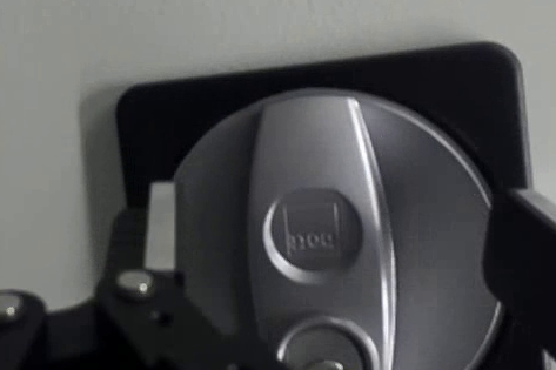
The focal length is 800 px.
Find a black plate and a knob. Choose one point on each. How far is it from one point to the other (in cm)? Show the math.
Black plate: pixel (416, 69), depth ≈ 16.7 cm
Knob: pixel (340, 247), depth ≈ 16.5 cm
Offset in the image plane ≈ 4.0 cm
Depth offset = 16.7 - 16.5 = 0.2 cm
Distance = sqrt(offset in the image plane^2 + depth offset^2) = sqrt(4.0^2 + 0.2^2) = 4.0 cm
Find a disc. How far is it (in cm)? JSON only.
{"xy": [440, 212], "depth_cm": 16.4}
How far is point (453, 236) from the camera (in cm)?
16.3
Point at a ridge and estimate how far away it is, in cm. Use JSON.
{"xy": [310, 304], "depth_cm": 16.5}
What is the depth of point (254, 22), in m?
0.18
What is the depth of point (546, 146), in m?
0.17
